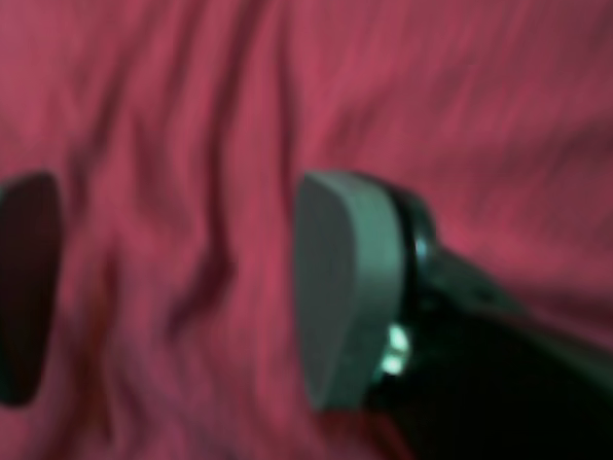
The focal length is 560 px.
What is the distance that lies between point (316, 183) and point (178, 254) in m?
0.061

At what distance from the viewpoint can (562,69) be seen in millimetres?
158

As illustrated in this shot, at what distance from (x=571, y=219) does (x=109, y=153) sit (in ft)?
0.399

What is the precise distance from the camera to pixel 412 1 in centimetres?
16.4

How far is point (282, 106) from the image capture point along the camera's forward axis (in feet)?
0.523

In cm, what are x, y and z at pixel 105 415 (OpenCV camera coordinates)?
(-5.4, 5.1, 14.3)

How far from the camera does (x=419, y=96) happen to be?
159mm

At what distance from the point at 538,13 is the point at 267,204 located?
0.278ft

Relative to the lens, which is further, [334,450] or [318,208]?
[334,450]

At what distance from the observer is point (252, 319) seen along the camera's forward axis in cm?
14.8

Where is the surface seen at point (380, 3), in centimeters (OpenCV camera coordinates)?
(1.9, -6.3, 16.5)

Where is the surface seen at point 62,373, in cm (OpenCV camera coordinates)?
(-6.8, 4.0, 14.6)

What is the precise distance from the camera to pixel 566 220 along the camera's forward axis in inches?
6.03

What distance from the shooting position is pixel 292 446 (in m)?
0.141

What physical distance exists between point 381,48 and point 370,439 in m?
0.103

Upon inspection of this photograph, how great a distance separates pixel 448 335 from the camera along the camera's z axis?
0.271 ft

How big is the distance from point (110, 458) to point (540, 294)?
11.6cm

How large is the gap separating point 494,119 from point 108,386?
0.123 metres

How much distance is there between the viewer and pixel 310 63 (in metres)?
0.162

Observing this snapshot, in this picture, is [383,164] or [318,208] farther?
[383,164]

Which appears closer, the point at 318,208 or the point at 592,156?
the point at 318,208
